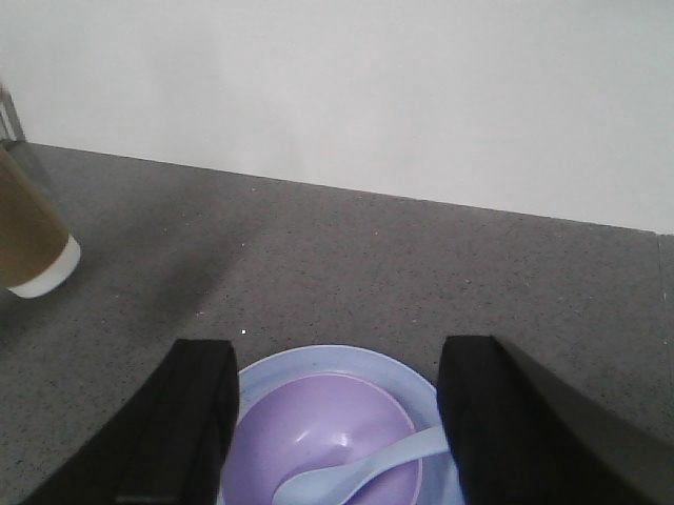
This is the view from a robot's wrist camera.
1. Is the plate located at column 315, row 363 more distant from the camera than 700 mm? True or false?
False.
2. How far back from the cup located at column 26, row 236 is the point at column 131, row 336 along the optical axis?
152 mm.
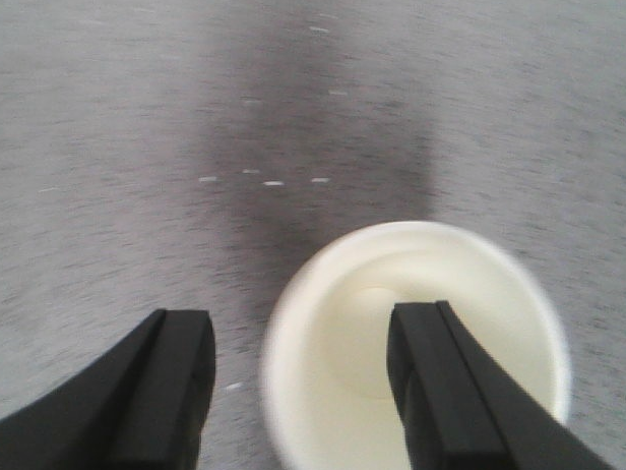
3. Is the cup located at column 342, row 349 more distant from the camera than 390 mm? True or false?
False.
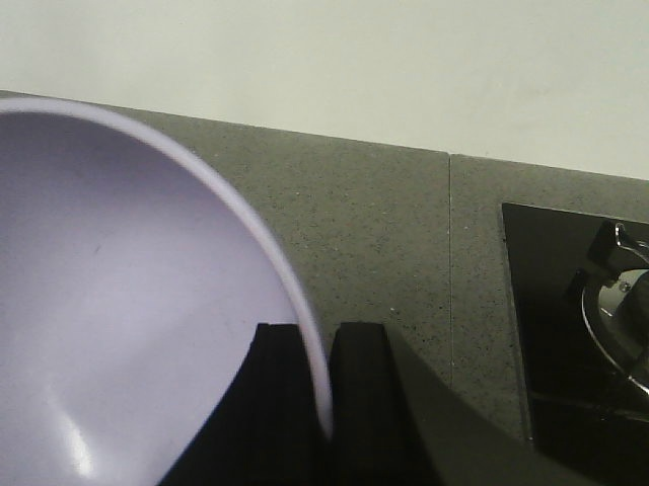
4. Is the lavender bowl located at column 122, row 304 more distant from the camera than 200 mm? True or false?
False.
